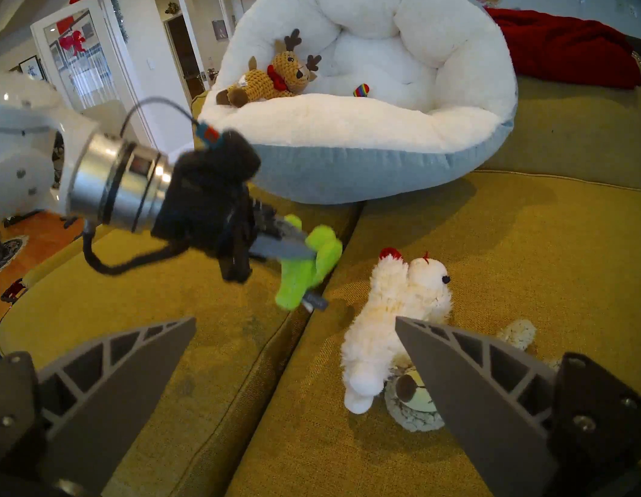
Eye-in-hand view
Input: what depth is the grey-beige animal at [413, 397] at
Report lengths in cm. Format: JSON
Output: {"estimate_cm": 20.4}
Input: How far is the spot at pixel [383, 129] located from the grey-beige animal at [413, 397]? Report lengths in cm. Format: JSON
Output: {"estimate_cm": 28.6}
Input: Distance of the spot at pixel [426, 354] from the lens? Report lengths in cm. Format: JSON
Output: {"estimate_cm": 9.1}
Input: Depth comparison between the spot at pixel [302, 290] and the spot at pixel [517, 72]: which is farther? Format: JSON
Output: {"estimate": "spot at pixel [517, 72]"}
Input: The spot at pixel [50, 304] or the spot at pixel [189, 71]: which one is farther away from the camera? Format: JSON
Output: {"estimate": "spot at pixel [189, 71]"}
